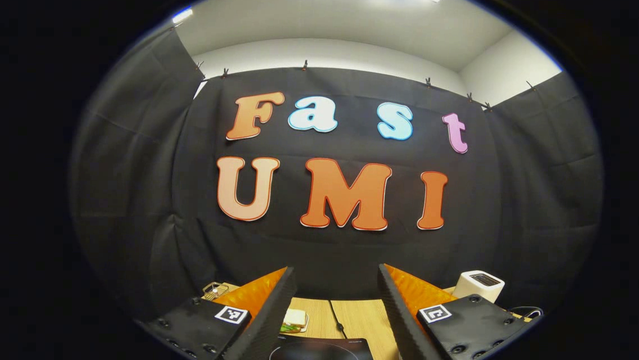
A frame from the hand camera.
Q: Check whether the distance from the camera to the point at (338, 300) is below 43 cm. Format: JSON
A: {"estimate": false}
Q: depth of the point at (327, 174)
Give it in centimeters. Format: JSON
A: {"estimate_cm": 72.8}
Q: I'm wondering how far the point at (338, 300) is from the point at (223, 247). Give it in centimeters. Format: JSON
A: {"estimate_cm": 59.4}
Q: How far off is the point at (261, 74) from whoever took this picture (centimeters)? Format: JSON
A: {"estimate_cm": 93.2}
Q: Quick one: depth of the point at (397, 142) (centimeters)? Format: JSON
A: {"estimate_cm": 75.0}
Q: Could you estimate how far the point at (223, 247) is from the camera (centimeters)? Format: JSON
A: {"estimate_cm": 69.8}
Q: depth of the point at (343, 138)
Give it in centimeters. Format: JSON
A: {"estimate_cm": 77.1}
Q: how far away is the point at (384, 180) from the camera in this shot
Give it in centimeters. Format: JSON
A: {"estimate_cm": 70.8}
